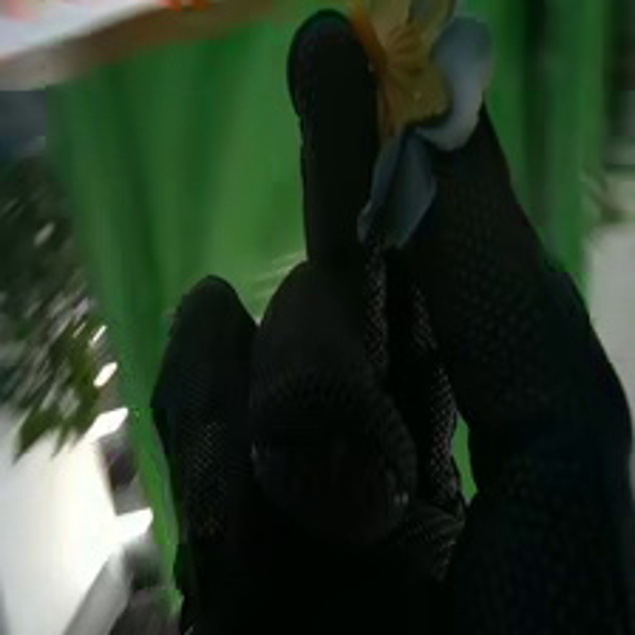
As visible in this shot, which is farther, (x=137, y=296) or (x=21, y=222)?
(x=21, y=222)

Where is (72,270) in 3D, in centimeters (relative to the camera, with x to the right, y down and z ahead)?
(-193.3, -19.5, 246.9)

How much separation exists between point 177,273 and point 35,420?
6.596 ft

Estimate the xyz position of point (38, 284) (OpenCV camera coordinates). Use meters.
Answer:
(-2.092, -0.127, 2.351)

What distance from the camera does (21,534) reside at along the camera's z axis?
2361 millimetres

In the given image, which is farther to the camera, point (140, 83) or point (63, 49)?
point (140, 83)

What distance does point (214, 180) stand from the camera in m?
1.245

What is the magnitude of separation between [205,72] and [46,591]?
2.792 m

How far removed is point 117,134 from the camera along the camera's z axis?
3.824ft

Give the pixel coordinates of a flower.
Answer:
(412, 100)

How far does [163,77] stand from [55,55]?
103.9 cm

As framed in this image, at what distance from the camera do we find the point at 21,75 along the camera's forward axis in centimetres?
26.0

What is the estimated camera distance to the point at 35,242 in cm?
232.0

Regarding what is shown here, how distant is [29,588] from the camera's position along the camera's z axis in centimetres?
240.0

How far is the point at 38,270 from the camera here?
7.690 ft

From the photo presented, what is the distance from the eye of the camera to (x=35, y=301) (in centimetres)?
235.4

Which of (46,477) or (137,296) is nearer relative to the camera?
(137,296)

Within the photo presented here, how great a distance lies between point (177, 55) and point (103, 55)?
1.016 metres
